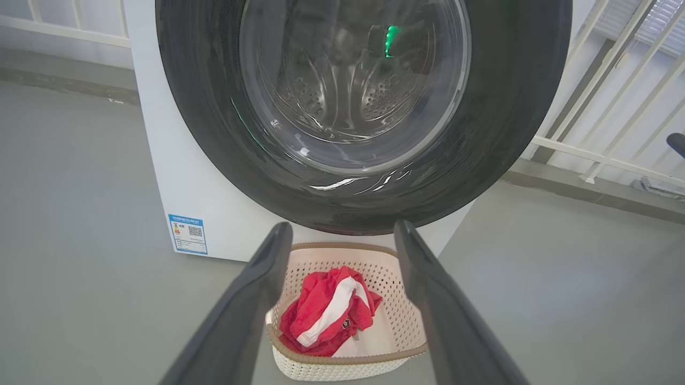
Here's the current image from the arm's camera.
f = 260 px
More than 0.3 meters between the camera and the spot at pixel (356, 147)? yes
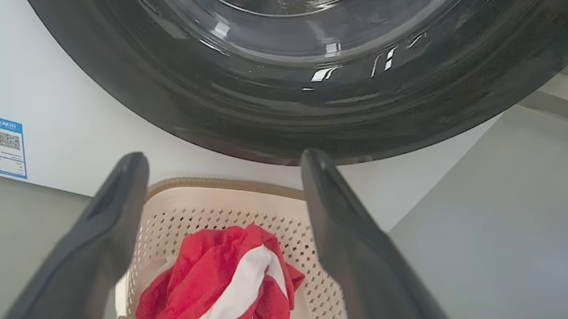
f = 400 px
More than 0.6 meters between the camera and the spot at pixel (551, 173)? yes
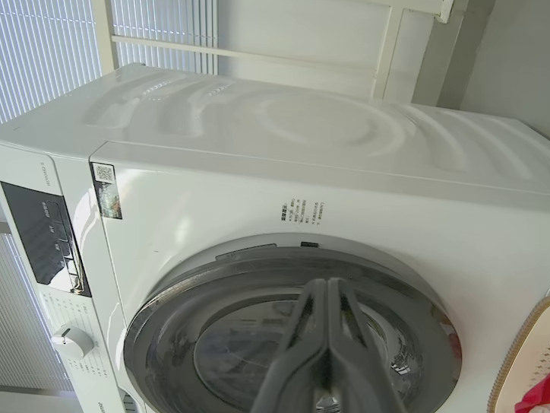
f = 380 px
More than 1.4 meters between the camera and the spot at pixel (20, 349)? yes
